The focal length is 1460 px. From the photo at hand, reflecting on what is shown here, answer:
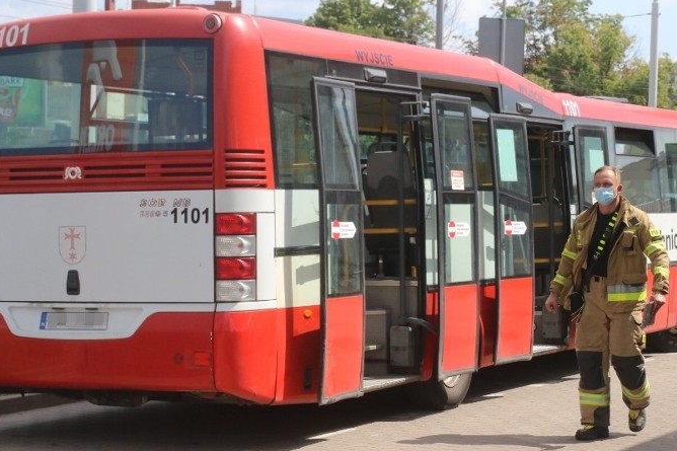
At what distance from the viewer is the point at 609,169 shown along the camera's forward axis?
1044 centimetres

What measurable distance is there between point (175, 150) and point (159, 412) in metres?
3.15

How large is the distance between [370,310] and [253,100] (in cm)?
238

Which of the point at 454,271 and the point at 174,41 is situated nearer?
the point at 174,41

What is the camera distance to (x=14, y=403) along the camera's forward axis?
11.7 metres

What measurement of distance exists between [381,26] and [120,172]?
214ft

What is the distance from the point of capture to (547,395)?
13.0m

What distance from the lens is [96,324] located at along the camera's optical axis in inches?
377

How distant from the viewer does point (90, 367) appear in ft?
31.2

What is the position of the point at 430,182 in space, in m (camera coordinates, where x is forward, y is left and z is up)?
(11.30, -0.71, 0.33)

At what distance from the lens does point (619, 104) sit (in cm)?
1563

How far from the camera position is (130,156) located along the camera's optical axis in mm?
9513

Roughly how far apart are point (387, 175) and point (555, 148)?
3.48 metres

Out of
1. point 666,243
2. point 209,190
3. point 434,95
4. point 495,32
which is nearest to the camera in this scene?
point 209,190

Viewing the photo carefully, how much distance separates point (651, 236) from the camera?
408 inches

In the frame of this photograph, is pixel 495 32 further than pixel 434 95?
Yes

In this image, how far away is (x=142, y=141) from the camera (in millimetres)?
9520

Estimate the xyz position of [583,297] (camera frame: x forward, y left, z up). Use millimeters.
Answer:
(10515, -1761, -518)

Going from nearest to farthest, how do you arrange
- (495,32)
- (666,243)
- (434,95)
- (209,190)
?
(209,190), (434,95), (666,243), (495,32)

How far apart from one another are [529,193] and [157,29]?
14.8ft

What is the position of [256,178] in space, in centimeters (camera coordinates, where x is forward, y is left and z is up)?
(934, 52, 30)

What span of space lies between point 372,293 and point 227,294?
2.13m
